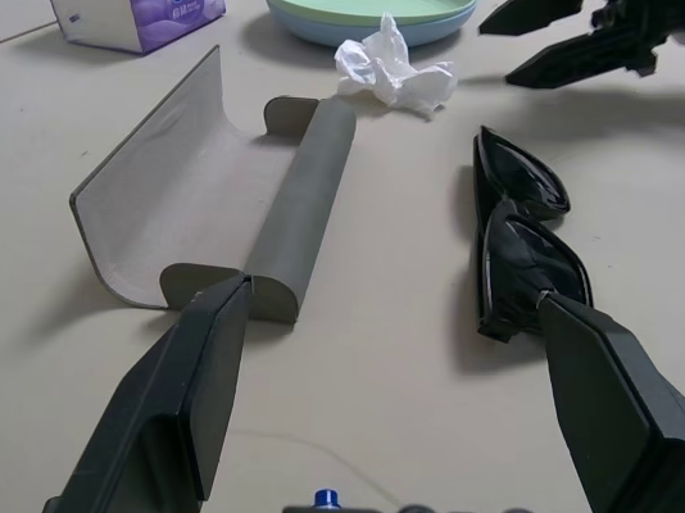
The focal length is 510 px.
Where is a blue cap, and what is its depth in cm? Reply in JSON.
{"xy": [327, 498], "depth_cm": 15.9}
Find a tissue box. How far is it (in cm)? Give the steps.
Pixel: (134, 9)
Edges: (54, 9), (225, 9)
Apparent span = 225 - 54 = 171 px
True span: about 14.6 cm
Distance from the camera = focal length * true span / apparent span = 510 * 14.6 / 171 = 43.5 cm
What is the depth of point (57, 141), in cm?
32.5
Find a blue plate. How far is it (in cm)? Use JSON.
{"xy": [327, 35], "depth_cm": 41.0}
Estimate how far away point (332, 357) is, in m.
0.207
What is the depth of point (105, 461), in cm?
7.1
